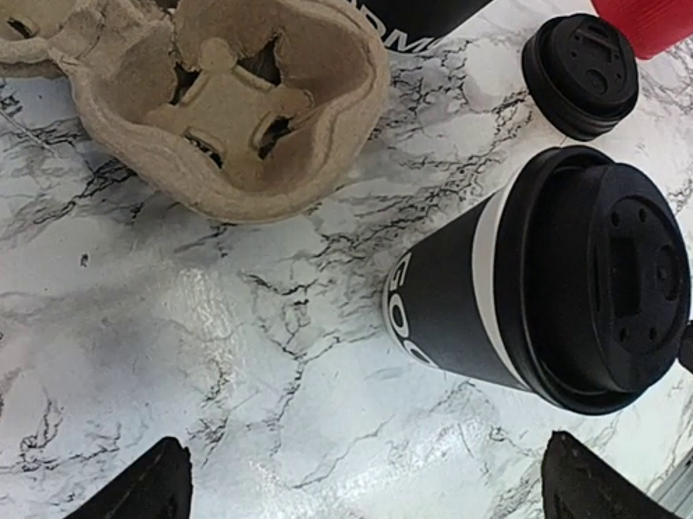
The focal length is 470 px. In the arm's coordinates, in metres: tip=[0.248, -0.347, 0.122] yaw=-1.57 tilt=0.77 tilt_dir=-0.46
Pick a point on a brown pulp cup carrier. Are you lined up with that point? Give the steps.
Brown pulp cup carrier: pixel (233, 80)
Going straight down, the gripper lands at: (264, 401)
Gap right in the picture ≈ -0.024 m
Gap up in the picture ≈ 0.139 m
Picture right, in the arm's axes = (cos(yaw), sin(yaw)) = (cos(-1.57), sin(-1.57)) = (0.001, -1.000)
Picture up, in the arm's axes = (-sin(yaw), cos(yaw)) = (1.000, 0.001)
Move = gap right * picture right + gap up * picture up = -0.024 * (0.001, -1.000) + 0.139 * (1.000, 0.001) = (0.139, 0.024) m
Target = tip + move = (0.248, -0.347) + (0.139, 0.024) = (0.387, -0.323) m
Distance to move = sqrt(0.139^2 + 0.024^2) = 0.141 m
Lined up (within 0.02 m)? 0.141 >= 0.02, so no
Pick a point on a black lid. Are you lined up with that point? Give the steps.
Black lid: pixel (579, 64)
Going straight down, the gripper lands at: (264, 401)
Gap right in the picture ≈ 0.191 m
Gap up in the picture ≈ 0.197 m
Picture right, in the arm's axes = (cos(yaw), sin(yaw)) = (cos(-1.57), sin(-1.57)) = (0.001, -1.000)
Picture up, in the arm's axes = (-sin(yaw), cos(yaw)) = (1.000, 0.001)
Move = gap right * picture right + gap up * picture up = 0.191 * (0.001, -1.000) + 0.197 * (1.000, 0.001) = (0.197, -0.191) m
Target = tip + move = (0.248, -0.347) + (0.197, -0.191) = (0.445, -0.538) m
Distance to move = sqrt(0.197^2 + (-0.191)^2) = 0.274 m
Lined up (within 0.02 m)? 0.274 >= 0.02, so no
